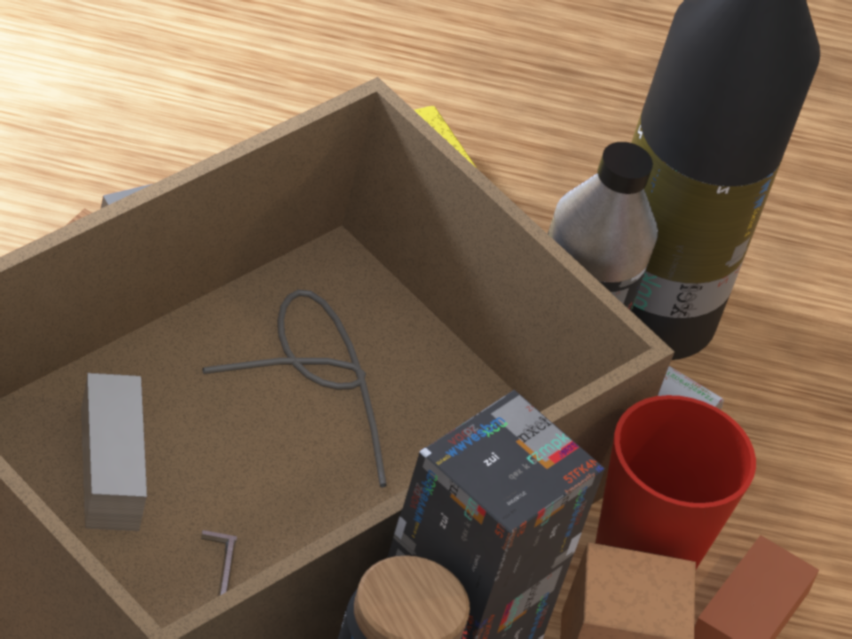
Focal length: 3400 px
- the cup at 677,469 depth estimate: 6 feet
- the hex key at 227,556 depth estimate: 6 feet
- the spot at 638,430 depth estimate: 6 feet
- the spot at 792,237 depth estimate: 7 feet
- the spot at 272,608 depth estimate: 6 feet
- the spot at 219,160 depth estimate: 6 feet
